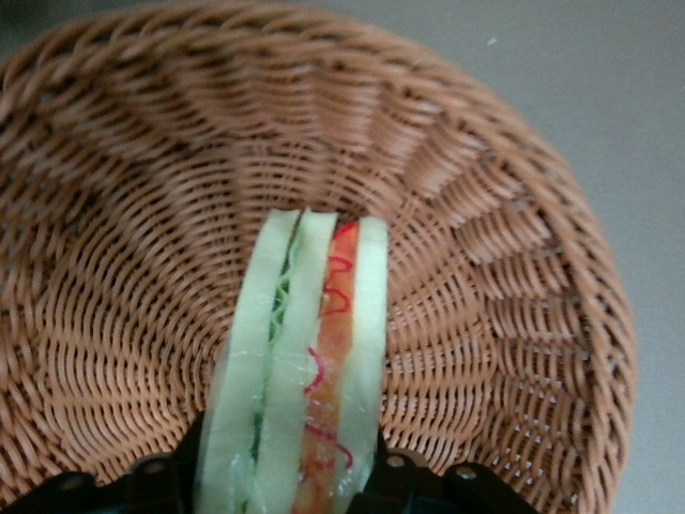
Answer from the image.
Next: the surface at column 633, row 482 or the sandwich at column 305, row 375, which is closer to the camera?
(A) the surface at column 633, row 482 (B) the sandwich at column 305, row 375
(B)
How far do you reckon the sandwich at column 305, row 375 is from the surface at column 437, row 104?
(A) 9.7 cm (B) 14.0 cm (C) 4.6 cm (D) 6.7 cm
(A)
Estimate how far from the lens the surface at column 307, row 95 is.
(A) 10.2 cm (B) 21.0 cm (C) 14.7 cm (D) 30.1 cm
(C)
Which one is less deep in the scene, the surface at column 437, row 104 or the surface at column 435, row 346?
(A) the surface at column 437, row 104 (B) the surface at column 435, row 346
(A)
